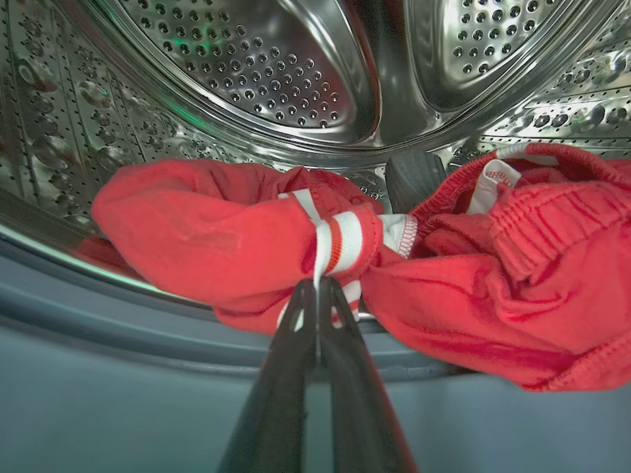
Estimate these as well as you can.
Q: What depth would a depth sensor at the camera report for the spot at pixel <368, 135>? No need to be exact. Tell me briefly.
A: Maybe 375 millimetres.
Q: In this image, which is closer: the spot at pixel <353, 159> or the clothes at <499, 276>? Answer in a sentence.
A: It's the clothes at <499, 276>.
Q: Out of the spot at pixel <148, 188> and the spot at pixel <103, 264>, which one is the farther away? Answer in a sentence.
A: The spot at pixel <103, 264> is further away.
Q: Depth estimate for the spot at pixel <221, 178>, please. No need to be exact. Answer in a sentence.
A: That's 114 millimetres.
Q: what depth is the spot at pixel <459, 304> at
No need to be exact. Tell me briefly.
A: 82 millimetres.
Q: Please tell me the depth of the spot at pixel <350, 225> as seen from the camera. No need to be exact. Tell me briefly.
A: Estimated at 89 millimetres.
